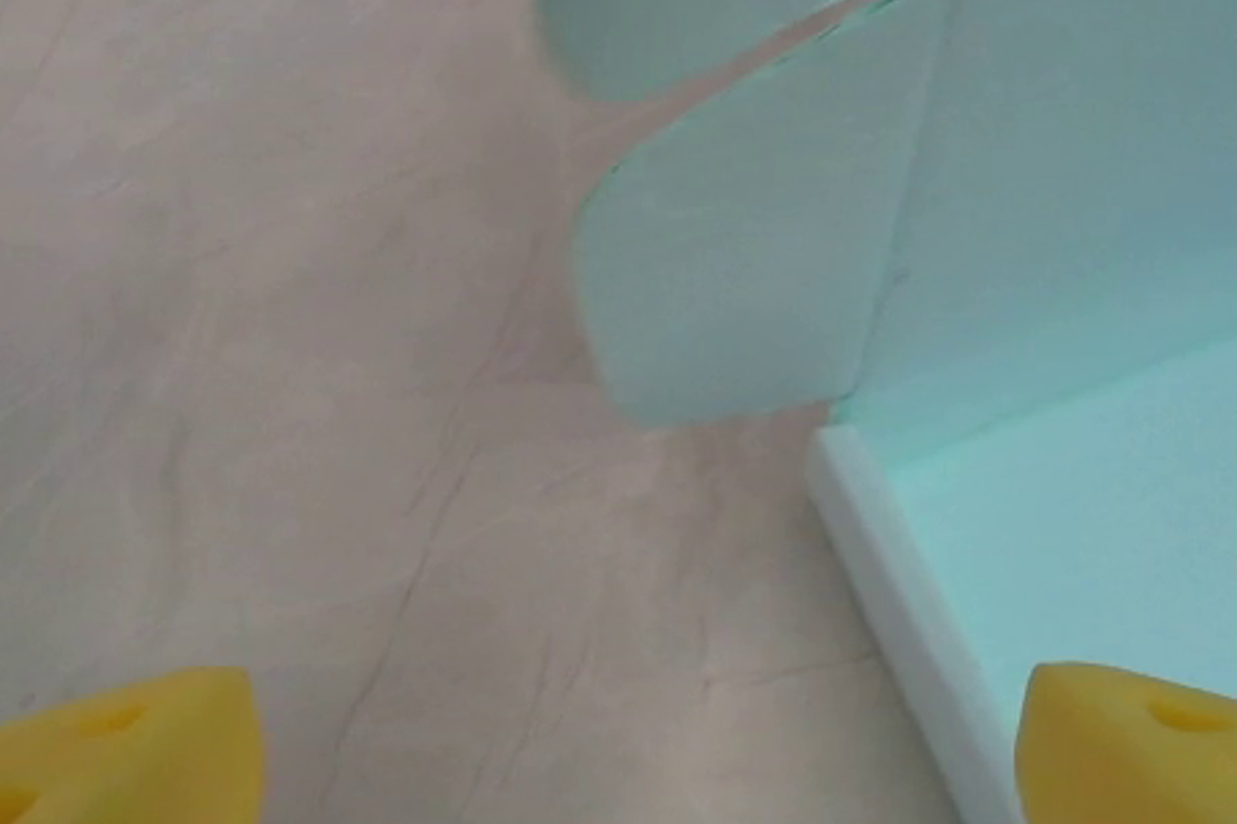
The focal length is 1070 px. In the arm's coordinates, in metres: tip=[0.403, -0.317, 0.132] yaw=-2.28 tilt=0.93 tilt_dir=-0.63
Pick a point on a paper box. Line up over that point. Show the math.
Paper box: at (1113, 210)
Where the gripper would land: (699, 793)
Offset right in the image ≈ 0.063 m
Offset up in the image ≈ 0.069 m
Image right, in the arm's axes = (cos(yaw), sin(yaw)) = (cos(-2.28), sin(-2.28)) = (-0.651, -0.759)
Image up, in the arm's axes = (-sin(yaw), cos(yaw)) = (0.759, -0.651)
Move = offset right × image right + offset up × image up = 0.063 × (-0.651, -0.759) + 0.069 × (0.759, -0.651) = (0.011, -0.093) m
New position = tip + move = (0.403, -0.317) + (0.011, -0.093) = (0.414, -0.410) m
Length of the move = √(0.011² + (-0.093)²) = 0.094 m
Lined up before the move (within 0.02 m)? 0.094 ≥ 0.02, so no
